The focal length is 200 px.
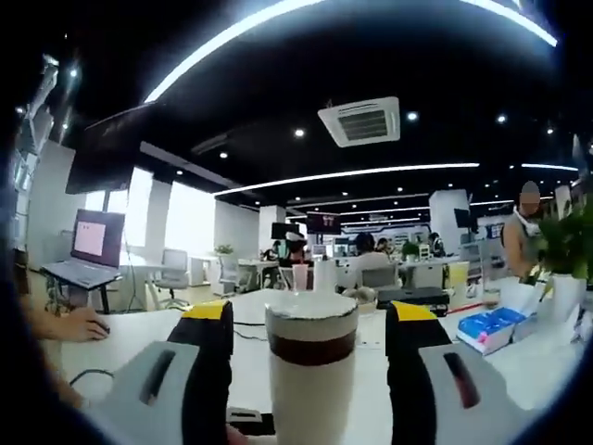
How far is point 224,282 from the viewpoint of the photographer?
9.990 ft

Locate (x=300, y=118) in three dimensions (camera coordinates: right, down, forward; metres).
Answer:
(-0.087, -1.459, 2.655)

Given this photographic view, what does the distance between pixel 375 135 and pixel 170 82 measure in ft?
8.801

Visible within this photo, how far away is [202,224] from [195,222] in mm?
206

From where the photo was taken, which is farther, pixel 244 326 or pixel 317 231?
pixel 317 231

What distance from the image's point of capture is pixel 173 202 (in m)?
4.005

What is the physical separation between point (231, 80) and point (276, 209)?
12.898 feet

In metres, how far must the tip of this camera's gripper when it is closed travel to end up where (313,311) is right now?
0.027

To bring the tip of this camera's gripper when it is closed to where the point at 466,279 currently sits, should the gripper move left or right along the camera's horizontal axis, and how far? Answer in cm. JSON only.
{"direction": "right", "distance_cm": 58.6}

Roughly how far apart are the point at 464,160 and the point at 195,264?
6244mm

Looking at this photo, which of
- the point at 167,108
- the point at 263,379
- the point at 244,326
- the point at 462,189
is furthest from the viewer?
the point at 462,189

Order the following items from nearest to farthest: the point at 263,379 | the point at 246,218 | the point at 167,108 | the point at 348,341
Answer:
the point at 348,341 → the point at 263,379 → the point at 167,108 → the point at 246,218

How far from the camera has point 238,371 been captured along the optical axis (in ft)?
0.925

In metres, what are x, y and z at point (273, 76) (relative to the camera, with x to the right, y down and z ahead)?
(-0.394, -1.681, 1.892)

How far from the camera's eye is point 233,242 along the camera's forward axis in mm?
5225

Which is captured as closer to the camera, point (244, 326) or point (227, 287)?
point (244, 326)

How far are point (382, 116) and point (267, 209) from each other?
423.2 cm

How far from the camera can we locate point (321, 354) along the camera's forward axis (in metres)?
0.088

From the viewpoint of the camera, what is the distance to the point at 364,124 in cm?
225.0

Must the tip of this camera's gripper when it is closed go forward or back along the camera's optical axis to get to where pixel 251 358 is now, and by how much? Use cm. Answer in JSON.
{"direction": "forward", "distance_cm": 21.7}

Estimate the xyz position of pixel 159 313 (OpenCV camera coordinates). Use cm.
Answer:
(-52.2, 34.7, 48.4)

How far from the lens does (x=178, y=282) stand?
230.6 cm

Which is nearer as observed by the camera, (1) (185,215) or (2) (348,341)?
(2) (348,341)

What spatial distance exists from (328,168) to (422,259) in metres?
2.648

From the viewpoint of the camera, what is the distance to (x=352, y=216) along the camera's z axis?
4.945m

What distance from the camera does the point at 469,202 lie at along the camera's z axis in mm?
3846

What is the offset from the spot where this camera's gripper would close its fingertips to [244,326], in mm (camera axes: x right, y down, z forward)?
(-211, 298, 403)
